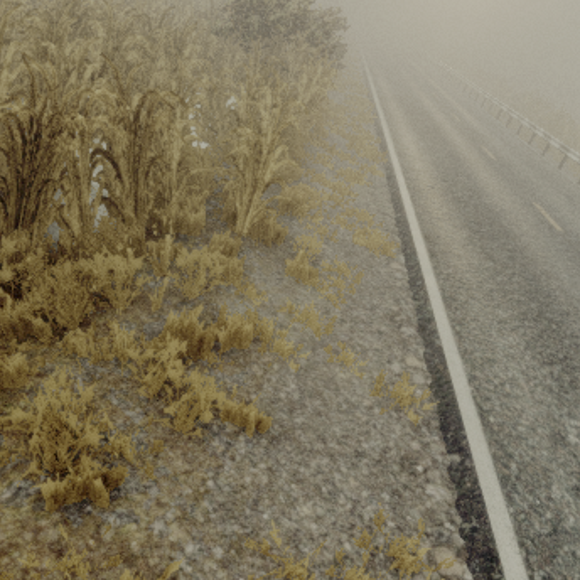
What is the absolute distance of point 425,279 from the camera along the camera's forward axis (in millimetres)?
7461

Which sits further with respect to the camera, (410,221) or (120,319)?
(410,221)

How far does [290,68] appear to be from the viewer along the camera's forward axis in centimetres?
1441

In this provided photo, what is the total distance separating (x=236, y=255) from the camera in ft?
20.8

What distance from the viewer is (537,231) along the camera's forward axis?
11.1 m

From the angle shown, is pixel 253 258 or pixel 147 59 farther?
pixel 147 59

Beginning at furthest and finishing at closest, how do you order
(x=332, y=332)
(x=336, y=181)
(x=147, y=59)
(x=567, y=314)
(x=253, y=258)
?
(x=336, y=181), (x=147, y=59), (x=567, y=314), (x=253, y=258), (x=332, y=332)

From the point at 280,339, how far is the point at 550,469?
2.59 m

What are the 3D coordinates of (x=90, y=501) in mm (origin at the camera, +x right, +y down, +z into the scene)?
(-1215, 1282, 3260)

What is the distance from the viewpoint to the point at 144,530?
3.22 meters

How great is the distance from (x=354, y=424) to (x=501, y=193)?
10.2m

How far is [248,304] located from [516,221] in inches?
303

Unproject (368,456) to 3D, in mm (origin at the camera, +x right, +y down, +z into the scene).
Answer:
(630, 1339, 4388)

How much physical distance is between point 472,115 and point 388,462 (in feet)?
81.3

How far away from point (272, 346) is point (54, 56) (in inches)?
188

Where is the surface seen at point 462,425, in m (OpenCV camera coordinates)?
(1.55, 1.22, 4.92)

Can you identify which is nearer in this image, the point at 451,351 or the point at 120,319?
the point at 120,319

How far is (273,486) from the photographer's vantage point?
12.5 feet

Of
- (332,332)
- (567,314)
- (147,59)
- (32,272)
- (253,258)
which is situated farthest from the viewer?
(147,59)

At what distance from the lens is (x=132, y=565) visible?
3023 mm

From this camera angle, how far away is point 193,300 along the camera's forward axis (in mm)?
5430

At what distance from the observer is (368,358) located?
18.4 ft
